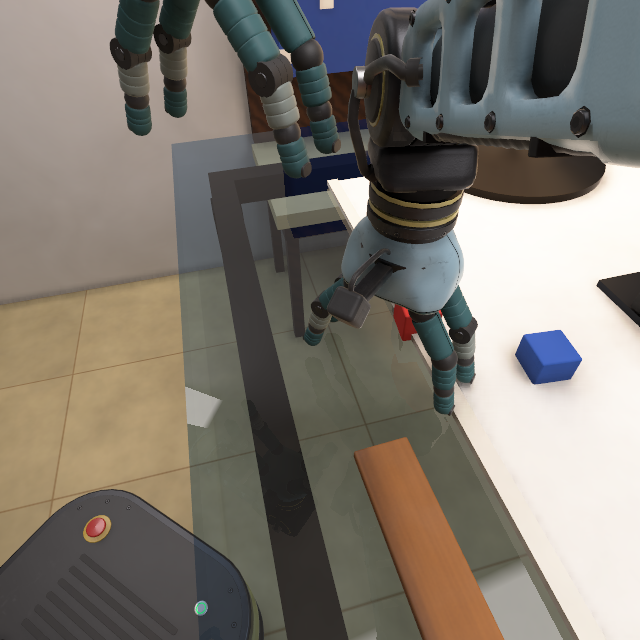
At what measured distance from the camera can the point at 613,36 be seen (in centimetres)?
8.4

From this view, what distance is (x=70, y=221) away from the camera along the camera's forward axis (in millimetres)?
1458

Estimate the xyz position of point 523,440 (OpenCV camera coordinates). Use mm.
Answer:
(159, 94, 354)

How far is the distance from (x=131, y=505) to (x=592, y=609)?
78.1 cm

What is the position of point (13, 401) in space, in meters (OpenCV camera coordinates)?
(-0.885, 0.235, 1.308)

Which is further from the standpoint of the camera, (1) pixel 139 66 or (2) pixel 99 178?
(2) pixel 99 178

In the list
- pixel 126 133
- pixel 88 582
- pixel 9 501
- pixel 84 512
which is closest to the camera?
pixel 88 582

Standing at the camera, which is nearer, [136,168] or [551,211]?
[551,211]

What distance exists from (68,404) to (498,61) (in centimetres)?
143.5

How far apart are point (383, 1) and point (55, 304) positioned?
1388 millimetres

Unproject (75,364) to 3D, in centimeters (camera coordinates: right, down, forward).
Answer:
(-75.6, 13.8, 140.1)

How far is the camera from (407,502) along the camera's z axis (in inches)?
12.65

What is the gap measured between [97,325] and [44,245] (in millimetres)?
310

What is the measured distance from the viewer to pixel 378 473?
0.337 metres

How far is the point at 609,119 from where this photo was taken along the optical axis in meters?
0.087

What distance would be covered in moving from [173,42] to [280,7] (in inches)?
3.59

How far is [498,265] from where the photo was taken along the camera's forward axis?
507 millimetres

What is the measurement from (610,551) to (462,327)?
0.573ft

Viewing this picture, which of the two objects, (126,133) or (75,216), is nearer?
(126,133)

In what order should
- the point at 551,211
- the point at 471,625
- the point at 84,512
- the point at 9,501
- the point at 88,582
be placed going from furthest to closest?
the point at 9,501 > the point at 84,512 > the point at 88,582 > the point at 551,211 > the point at 471,625

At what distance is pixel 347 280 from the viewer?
1.081ft

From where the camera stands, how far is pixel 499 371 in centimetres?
40.2

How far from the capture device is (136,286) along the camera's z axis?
5.431 feet
